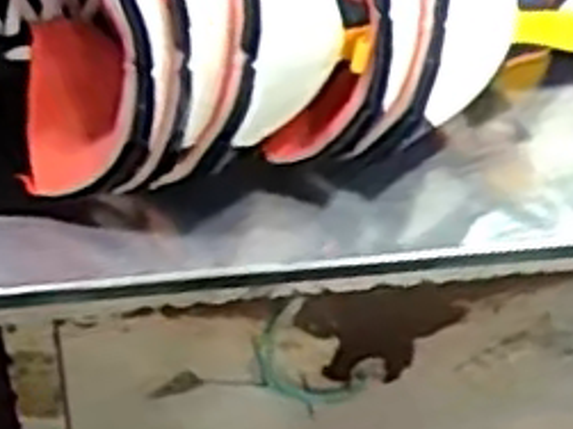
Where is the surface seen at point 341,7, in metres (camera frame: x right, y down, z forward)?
(0.025, -0.095, 0.589)

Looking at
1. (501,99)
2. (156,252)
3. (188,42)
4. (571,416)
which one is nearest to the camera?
(188,42)

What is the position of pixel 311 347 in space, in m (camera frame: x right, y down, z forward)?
(0.013, 0.070, 0.677)

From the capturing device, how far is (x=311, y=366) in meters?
0.688

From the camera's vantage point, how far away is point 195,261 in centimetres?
60.8

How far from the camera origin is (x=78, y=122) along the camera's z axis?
0.621 m

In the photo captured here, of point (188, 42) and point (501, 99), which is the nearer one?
point (188, 42)

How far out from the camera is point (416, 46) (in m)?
0.582

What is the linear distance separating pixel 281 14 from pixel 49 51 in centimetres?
13.5

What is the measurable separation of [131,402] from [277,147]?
0.581 feet

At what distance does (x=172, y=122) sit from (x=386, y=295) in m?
0.154

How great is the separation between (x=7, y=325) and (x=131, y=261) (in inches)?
2.86

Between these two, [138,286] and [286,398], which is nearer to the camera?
[138,286]

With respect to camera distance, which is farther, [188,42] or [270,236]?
[270,236]

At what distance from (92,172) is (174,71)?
79mm

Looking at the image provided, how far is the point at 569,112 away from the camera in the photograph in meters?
0.700

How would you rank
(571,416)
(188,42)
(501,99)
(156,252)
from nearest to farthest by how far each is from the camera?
(188,42) < (156,252) < (501,99) < (571,416)

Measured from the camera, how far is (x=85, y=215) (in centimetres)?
62.7

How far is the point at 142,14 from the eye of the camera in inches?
21.28

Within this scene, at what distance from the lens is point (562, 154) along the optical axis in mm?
698

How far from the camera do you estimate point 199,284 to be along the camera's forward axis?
613mm

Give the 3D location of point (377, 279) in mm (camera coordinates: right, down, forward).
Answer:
(45, 32, 632)

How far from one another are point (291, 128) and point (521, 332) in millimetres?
181
